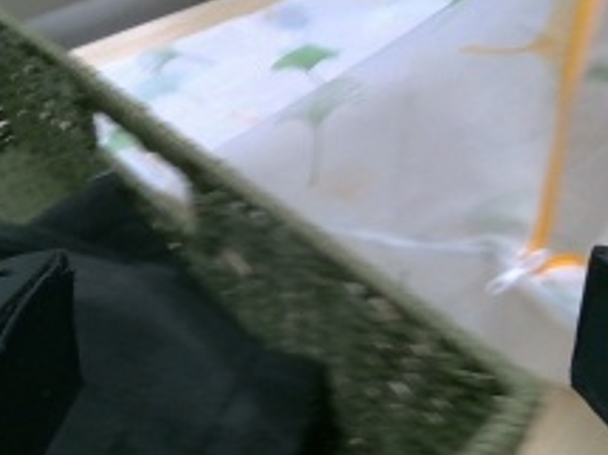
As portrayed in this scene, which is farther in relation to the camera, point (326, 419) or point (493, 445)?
point (326, 419)

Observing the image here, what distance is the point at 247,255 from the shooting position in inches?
9.20

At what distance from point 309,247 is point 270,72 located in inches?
13.38

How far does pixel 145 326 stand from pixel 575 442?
0.627 ft

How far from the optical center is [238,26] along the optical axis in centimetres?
57.5

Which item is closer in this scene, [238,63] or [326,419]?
[326,419]

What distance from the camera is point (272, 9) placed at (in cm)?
60.8

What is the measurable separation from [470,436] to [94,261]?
6.24 inches

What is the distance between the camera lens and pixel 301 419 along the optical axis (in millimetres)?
208

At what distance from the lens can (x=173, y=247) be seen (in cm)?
27.8

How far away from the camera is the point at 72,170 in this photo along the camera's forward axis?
341 millimetres

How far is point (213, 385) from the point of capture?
0.207m

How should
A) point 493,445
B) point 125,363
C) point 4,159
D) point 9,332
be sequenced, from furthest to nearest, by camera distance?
1. point 4,159
2. point 125,363
3. point 493,445
4. point 9,332

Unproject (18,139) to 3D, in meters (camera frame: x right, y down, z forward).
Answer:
(-0.188, -0.058, 0.391)

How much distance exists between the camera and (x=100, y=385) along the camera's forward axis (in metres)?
0.202

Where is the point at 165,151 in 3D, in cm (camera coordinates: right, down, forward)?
(-5.5, -3.0, 23.8)

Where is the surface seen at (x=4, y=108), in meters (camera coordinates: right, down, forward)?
(-0.195, -0.077, 0.385)

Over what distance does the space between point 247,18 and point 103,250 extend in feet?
1.254

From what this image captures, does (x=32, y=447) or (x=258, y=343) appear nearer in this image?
(x=32, y=447)

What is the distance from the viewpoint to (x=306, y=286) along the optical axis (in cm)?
21.3

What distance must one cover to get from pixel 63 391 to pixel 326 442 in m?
0.178

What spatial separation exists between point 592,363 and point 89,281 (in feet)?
0.603

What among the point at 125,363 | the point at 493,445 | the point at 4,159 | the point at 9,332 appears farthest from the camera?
the point at 4,159
